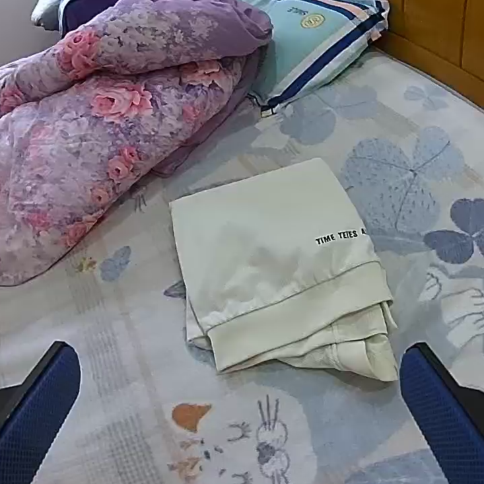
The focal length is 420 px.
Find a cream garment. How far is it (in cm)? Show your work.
Location: (280, 268)
Edge pixels: (185, 291), (382, 265)
Span in pixels = √((382 - 185)² + (291 - 265)²) = 199 px
True span ≈ 27.8 cm
Depth = focal length × true span / span in pixels = 420 × 27.8 / 199 = 58.7 cm
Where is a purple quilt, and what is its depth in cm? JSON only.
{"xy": [49, 170], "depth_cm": 71.9}
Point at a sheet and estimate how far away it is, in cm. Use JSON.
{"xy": [129, 467], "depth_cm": 47.1}
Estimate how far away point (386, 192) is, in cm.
66.7
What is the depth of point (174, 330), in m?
0.594
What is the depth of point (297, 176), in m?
0.682
